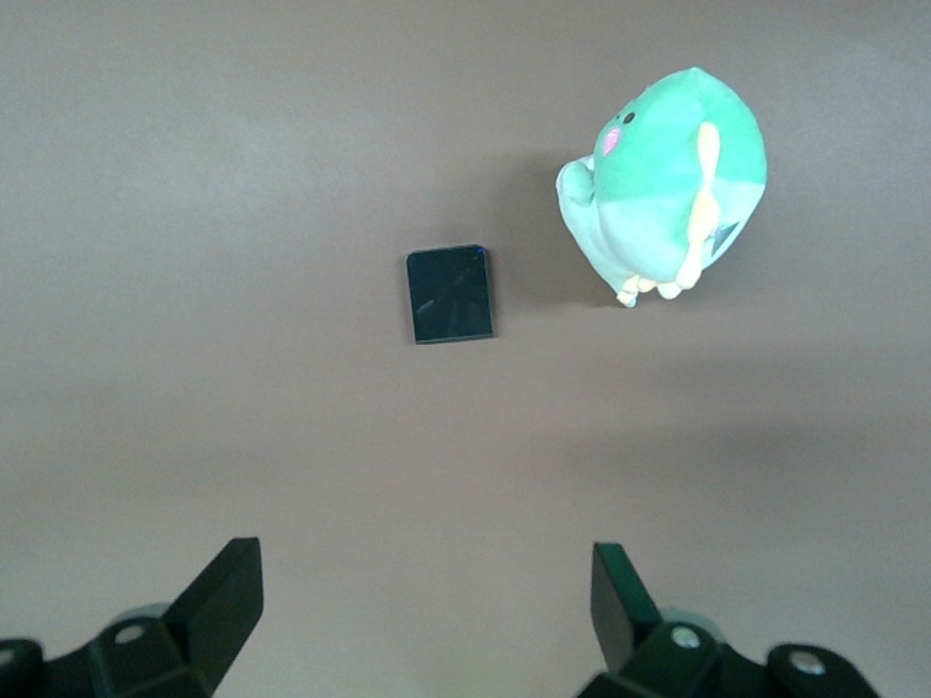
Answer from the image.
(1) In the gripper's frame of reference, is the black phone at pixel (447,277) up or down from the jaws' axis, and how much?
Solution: 8.6 cm up
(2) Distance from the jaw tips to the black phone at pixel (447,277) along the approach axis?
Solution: 35.8 cm
